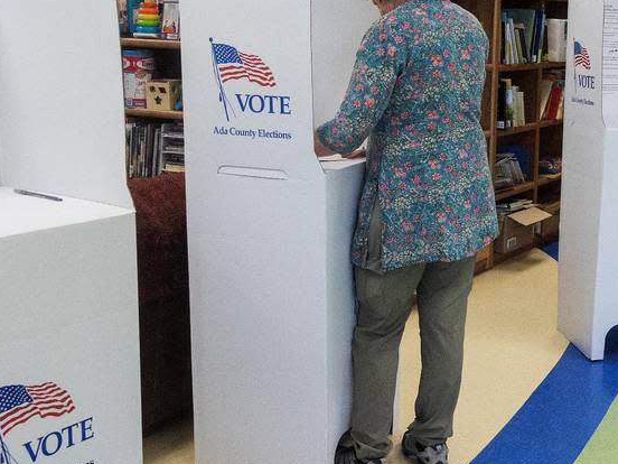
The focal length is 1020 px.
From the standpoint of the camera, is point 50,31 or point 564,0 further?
point 564,0

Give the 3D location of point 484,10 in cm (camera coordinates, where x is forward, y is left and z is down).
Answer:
(580, -100, -126)

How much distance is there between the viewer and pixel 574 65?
15.0 ft

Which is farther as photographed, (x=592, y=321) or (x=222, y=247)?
(x=592, y=321)

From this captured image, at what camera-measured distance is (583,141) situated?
4455 mm

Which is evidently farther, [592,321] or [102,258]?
[592,321]

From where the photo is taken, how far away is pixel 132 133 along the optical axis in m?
5.80

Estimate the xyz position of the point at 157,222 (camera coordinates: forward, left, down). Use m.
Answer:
(3.40, 0.50, -0.03)

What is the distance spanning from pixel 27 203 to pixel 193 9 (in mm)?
957

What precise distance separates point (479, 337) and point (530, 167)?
7.16ft

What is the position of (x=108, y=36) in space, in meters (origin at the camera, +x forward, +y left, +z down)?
(2.30, 0.44, -0.43)

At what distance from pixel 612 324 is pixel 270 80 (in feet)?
7.16

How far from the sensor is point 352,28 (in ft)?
11.1

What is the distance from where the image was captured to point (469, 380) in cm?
416

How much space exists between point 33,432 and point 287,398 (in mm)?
1076

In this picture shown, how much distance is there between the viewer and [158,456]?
11.5 ft

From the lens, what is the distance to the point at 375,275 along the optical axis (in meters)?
3.04

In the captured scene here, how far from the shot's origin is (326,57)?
329 centimetres

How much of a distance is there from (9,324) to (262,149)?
43.8 inches

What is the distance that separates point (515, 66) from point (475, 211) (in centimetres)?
325

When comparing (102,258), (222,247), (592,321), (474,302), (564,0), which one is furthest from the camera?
(564,0)

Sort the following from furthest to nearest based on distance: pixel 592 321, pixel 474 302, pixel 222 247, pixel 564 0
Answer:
pixel 564 0 → pixel 474 302 → pixel 592 321 → pixel 222 247

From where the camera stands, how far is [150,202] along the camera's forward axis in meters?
3.44
